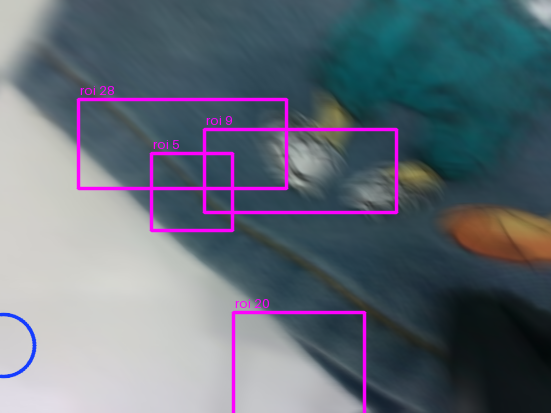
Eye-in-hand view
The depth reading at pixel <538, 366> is 93 mm.
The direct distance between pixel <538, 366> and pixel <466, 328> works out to 16 mm.
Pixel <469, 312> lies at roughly 113 mm from the camera.
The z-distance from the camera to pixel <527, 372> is 92 mm.
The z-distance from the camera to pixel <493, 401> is 83 mm.
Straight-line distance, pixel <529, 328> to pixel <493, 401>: 29 mm.
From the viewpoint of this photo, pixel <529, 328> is 106 mm away.
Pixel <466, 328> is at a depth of 107 mm.
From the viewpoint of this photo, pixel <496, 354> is 97 mm away.
